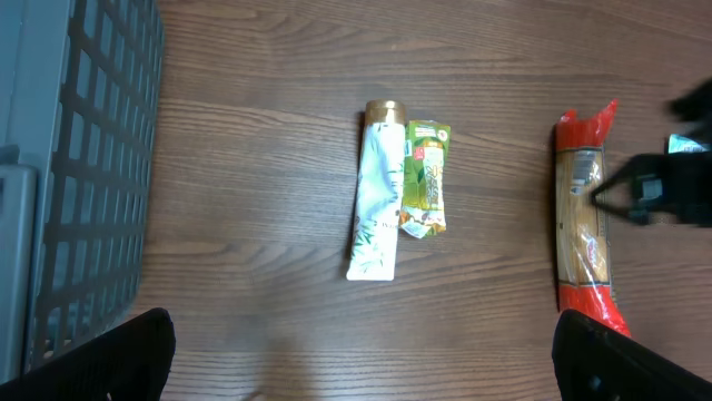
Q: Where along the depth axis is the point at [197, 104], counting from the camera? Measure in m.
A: ~0.419 meters
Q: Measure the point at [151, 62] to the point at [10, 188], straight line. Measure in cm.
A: ~26.0 centimeters
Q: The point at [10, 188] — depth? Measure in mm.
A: ~138 millimeters
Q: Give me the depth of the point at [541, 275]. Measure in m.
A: ~0.500 meters
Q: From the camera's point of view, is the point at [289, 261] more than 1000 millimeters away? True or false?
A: False
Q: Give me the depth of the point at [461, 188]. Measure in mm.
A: ~483 millimeters
